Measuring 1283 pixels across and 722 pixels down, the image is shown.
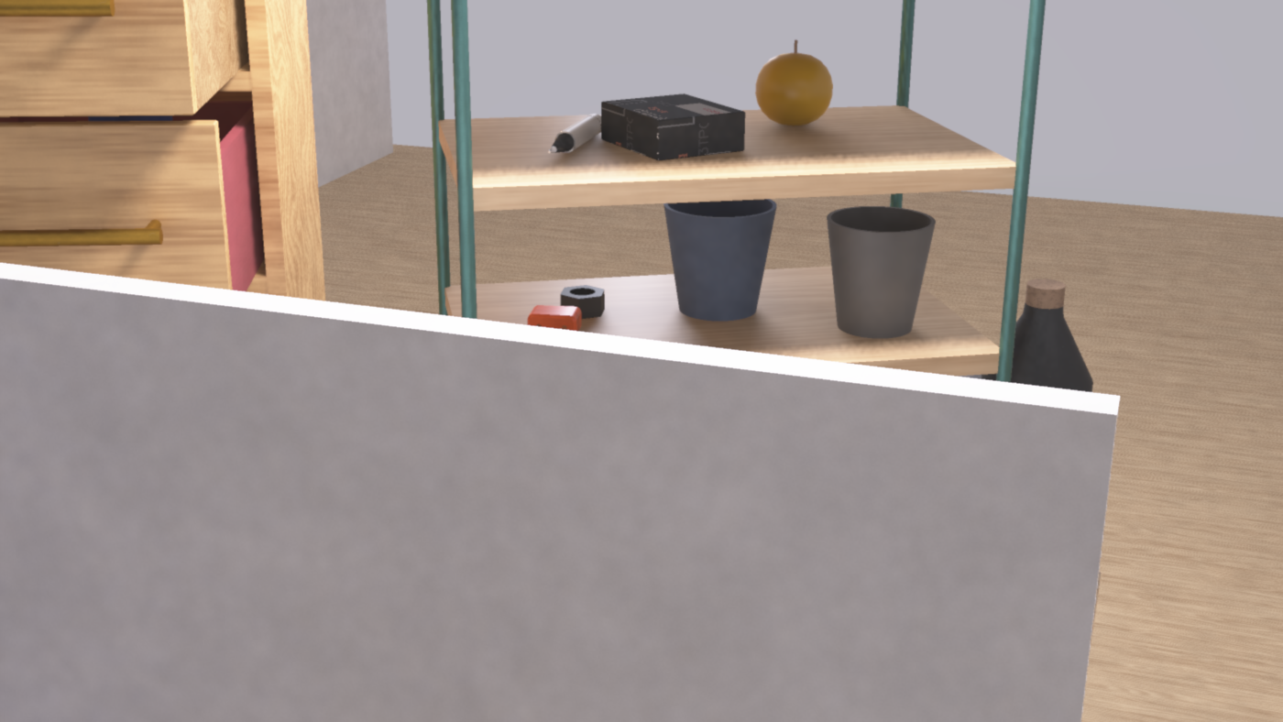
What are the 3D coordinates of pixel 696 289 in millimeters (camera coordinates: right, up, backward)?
(42, 55, -1187)

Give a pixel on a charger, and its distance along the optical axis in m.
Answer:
(555, 317), 1.146 m

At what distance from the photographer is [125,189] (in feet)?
3.405

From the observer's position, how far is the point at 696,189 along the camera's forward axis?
3.415 feet

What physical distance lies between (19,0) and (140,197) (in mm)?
174

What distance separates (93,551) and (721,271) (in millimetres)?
563

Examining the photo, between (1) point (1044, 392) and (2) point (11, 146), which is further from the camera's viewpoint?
(2) point (11, 146)

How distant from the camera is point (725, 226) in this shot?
3.795 feet

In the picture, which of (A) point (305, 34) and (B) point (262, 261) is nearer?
(B) point (262, 261)

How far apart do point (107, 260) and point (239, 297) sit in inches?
16.43

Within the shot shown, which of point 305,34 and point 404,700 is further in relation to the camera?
point 305,34

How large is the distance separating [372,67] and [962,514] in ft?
18.343

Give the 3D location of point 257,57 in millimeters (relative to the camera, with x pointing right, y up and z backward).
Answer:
(-280, 221, -1127)

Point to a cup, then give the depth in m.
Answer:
[719,256], 1.168 m

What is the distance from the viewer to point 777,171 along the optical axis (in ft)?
3.482

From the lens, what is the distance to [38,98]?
0.952m

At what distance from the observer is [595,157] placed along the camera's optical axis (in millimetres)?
1102

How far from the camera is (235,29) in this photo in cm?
112.5

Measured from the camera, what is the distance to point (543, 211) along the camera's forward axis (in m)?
5.293
